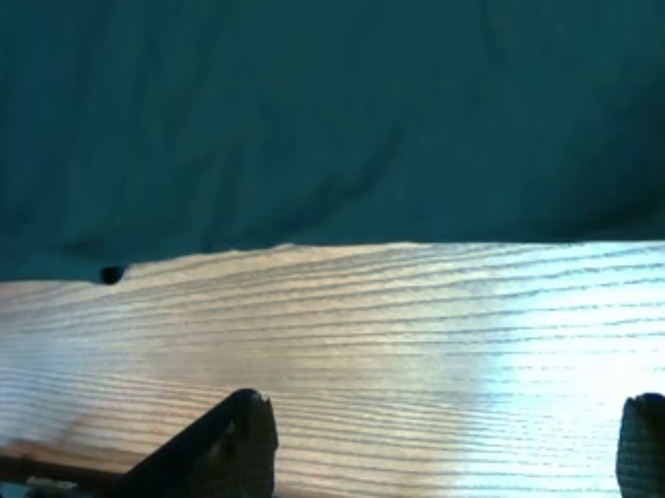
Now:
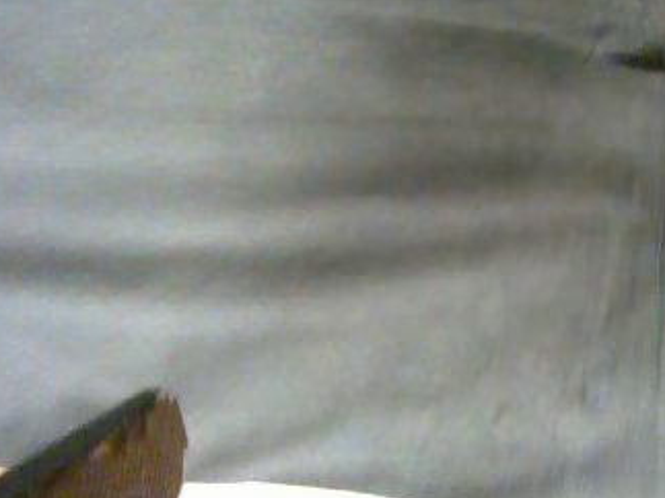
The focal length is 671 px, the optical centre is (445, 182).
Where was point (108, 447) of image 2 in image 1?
on the gripper
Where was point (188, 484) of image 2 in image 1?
[358, 238]
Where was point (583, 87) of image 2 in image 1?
out of view
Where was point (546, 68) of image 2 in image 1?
out of view
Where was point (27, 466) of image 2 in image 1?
on the gripper
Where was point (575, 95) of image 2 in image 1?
out of view
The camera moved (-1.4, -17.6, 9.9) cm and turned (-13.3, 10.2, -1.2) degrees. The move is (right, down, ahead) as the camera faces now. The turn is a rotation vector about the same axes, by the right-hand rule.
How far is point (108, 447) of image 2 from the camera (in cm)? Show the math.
Same point in image 1: it moves with the camera, so can't triangulate
Depth by eye ≈ 7.4 cm
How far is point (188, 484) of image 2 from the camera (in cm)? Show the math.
Same point in image 1: (358, 238)
Lens distortion: small
With the camera's turn undone = (358, 238) rotated by (13.3, -10.2, 1.2) degrees = (231, 77)
Shift in y = 77 - 484 = -407 px
Pixels from centre = 77 - 182 = -105 px
Depth = (focal length · move down - pixels from centre · move ahead) / shift = (671 · (-17.6) - (-105) · 9.9) / (-407) = (-11809.6 - (-1039.5)) / (-407) = -10770.1 / (-407) = 26.5 cm
